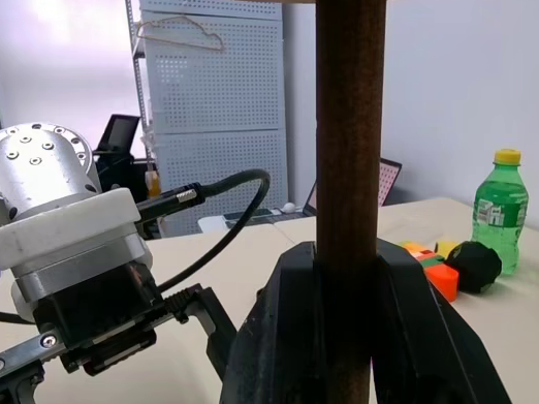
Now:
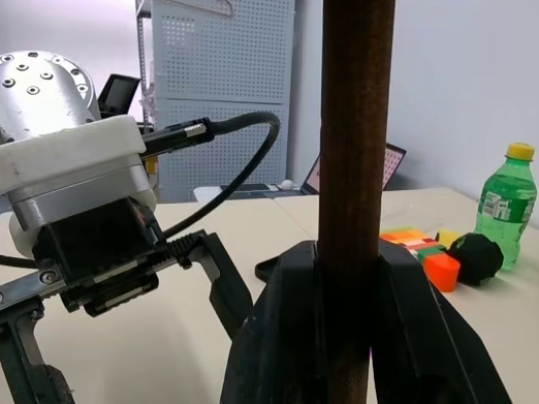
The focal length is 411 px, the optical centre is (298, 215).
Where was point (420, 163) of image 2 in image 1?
[416, 176]
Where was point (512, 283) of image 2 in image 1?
[513, 287]
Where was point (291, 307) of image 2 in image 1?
on the gripper
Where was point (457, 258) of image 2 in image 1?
[455, 267]
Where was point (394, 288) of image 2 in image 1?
on the gripper
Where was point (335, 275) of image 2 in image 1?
on the gripper
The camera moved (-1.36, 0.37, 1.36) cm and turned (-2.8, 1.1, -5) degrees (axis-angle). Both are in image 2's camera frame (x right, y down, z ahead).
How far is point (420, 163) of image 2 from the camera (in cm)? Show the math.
Same point in image 1: (416, 176)
Lens distortion: small
Without the rotation = (416, 176) rotated by (2.8, -1.1, 5) degrees = (412, 166)
Disparity in x = 412 − 420 = -8 px, too small to triangulate
Estimated depth ≈ 87.5 cm
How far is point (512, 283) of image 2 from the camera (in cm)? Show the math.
Same point in image 1: (513, 287)
Lens distortion: small
Without the rotation = (513, 287) rotated by (2.8, -1.1, 5) degrees = (495, 284)
Disparity in x = 495 − 512 = -17 px
Pixels from centre = 495 − 298 = 197 px
Depth = (focal length × move right − pixels from centre × move ahead) ÷ disparity = (411 × (-1.36) − 197 × 1.36) ÷ (-17) = (-558.96 − 267.92) ÷ (-17) = -826.88 ÷ (-17) = 48.6 cm
